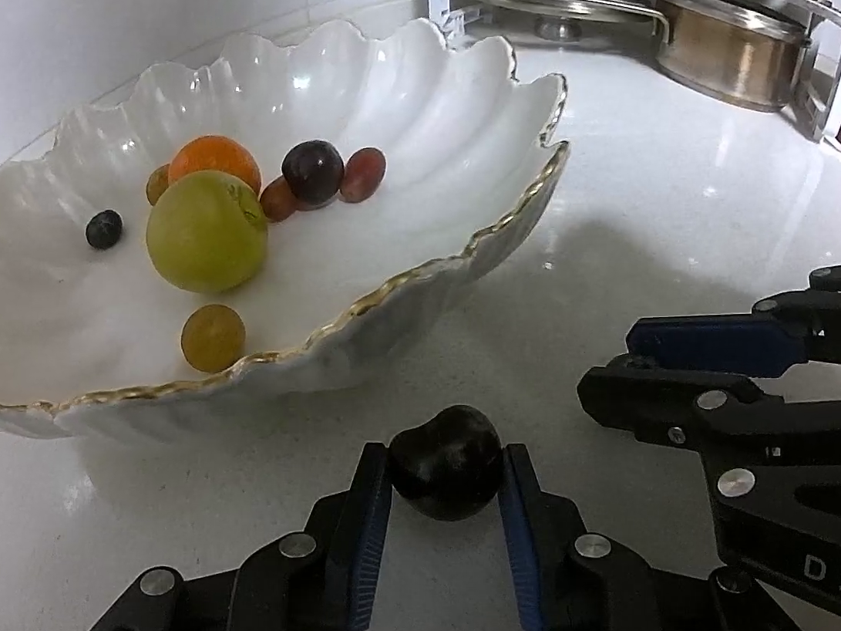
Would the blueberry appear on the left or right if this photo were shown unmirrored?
left

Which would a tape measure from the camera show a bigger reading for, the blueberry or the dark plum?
the blueberry

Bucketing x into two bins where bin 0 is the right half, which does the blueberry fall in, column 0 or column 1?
column 1

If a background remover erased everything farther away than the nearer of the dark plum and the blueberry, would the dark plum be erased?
no

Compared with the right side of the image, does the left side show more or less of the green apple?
more

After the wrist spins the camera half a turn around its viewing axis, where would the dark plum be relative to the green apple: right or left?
left

